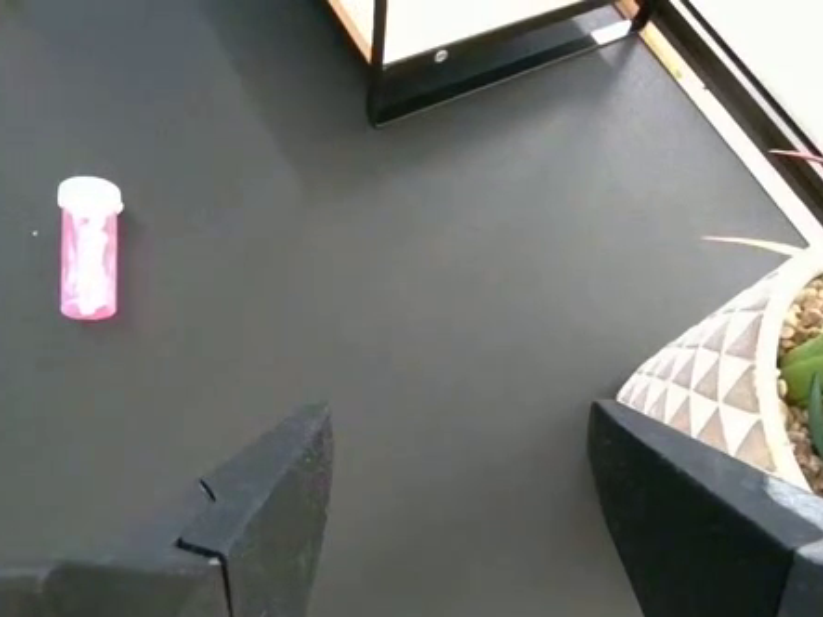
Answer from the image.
<question>The plant pot at pixel <701, 387>: which way does the pink bottle have to move to get there, right or left? Format: JSON</question>
<answer>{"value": "right"}</answer>
<question>Should the gripper be moved down or up in the picture so that it moves toward the pink bottle? Format: JSON</question>
<answer>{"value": "up"}</answer>
<question>Image-space vertical direction needed to move the plant pot at pixel <701, 387> onto the pink bottle: up or down? Format: JSON</question>
<answer>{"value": "up"}</answer>
